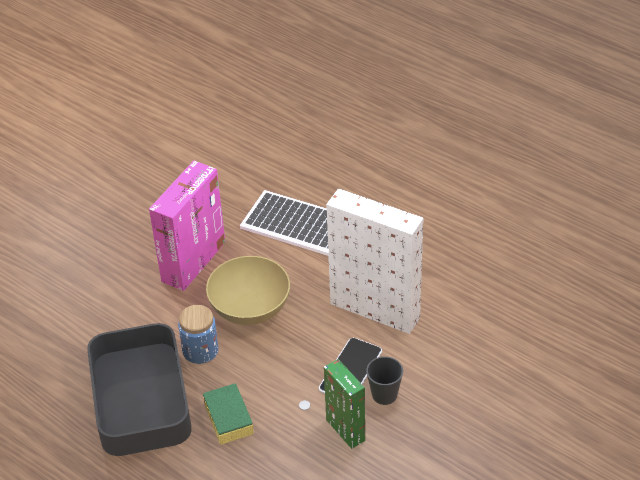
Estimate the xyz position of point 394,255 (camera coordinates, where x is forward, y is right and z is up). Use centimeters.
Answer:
(276.0, 15.3, -3.2)

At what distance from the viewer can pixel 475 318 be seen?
2.935 m

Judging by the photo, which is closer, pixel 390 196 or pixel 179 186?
pixel 179 186

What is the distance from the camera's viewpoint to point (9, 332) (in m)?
2.950

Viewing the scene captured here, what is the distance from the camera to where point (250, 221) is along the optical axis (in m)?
3.144

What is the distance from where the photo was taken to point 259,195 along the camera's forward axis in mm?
3229

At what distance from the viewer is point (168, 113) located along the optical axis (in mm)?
3453

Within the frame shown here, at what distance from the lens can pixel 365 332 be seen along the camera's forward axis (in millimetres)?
2917

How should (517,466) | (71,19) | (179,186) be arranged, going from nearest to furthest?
(517,466), (179,186), (71,19)

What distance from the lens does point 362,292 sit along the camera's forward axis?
289.4cm

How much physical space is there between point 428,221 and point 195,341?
2.186ft

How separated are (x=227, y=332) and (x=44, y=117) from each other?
2.936ft

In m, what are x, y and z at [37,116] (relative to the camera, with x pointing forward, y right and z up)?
(3.461, -0.727, 0.318)

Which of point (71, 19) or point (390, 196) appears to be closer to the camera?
point (390, 196)

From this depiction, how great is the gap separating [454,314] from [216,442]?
603 millimetres

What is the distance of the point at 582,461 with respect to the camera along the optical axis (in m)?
2.666

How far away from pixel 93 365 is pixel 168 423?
8.82 inches

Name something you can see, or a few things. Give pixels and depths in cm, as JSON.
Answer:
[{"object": "sponge", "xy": [228, 413], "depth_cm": 272.7}, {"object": "cup", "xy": [384, 379], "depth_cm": 280.1}]
